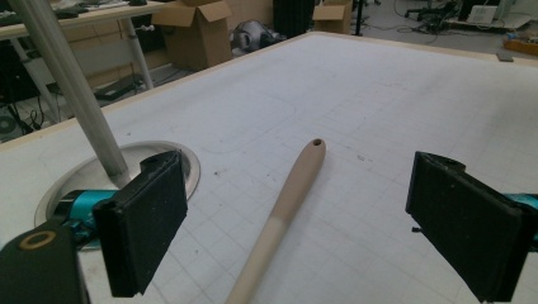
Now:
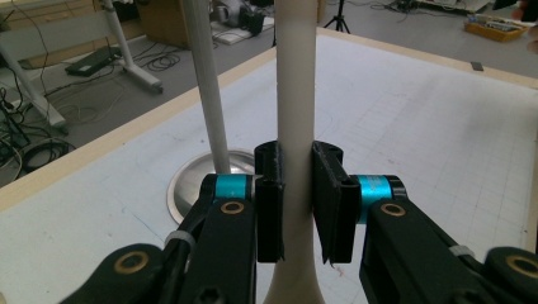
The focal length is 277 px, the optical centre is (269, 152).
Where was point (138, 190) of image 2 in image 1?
[20, 186]
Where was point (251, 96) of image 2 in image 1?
[209, 90]
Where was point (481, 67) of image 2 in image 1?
[511, 58]
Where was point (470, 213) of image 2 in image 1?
hidden
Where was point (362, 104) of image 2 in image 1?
[340, 94]
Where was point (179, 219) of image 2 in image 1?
[39, 222]
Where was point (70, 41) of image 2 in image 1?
[95, 66]
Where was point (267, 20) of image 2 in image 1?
hidden
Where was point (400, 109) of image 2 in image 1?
[389, 99]
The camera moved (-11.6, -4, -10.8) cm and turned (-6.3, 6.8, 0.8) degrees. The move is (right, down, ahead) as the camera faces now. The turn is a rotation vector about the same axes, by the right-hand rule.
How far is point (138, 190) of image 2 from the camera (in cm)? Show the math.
Same point in image 1: (20, 186)
Lens distortion: small
Corrected for the turn = (20, 186) rotated by (6.3, -6.8, -0.8) degrees = (-44, 162)
Parallax in x = -44 - 138 = -182 px
Pixels from centre = -44 - 269 = -313 px
Depth = (focal length * move right - pixels from centre * move ahead) / parallax = (277 * (-11.6) - (-313) * (-10.8)) / (-182) = (-3213.2 - 3380.4) / (-182) = -6593.6 / (-182) = 36.2 cm
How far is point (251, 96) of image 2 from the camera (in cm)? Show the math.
Same point in image 1: (209, 90)
Lens distortion: small
Corrected for the turn = (209, 90) rotated by (6.3, -6.8, -0.8) degrees = (170, 55)
Parallax in x = 170 - 251 = -81 px
Pixels from centre = 170 - 269 = -99 px
Depth = (focal length * move right - pixels from centre * move ahead) / parallax = (277 * (-11.6) - (-99) * (-10.8)) / (-81) = (-3213.2 - 1069.2) / (-81) = -4282.4 / (-81) = 52.9 cm
